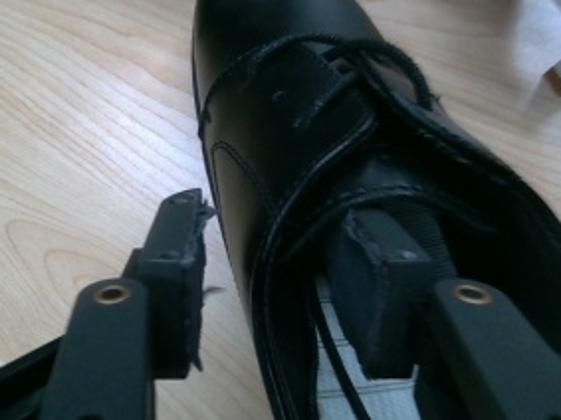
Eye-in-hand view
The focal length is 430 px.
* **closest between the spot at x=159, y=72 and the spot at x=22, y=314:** spot at x=22, y=314
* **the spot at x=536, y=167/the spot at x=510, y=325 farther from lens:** spot at x=536, y=167
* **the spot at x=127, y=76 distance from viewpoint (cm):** 24.0
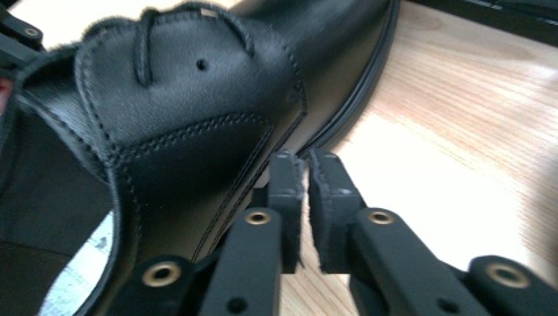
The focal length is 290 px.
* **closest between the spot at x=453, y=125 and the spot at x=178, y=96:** spot at x=178, y=96
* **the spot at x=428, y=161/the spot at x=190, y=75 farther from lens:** spot at x=428, y=161
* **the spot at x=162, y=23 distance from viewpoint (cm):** 8.0
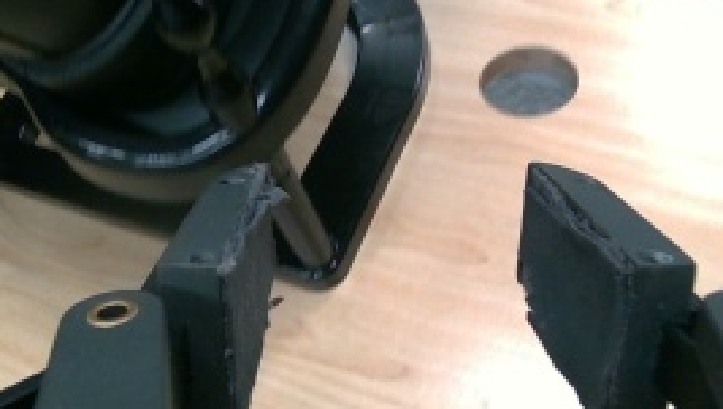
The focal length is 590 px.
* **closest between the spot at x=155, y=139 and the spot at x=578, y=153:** spot at x=155, y=139
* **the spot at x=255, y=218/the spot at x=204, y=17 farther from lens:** spot at x=204, y=17
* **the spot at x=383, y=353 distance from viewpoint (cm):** 24.5
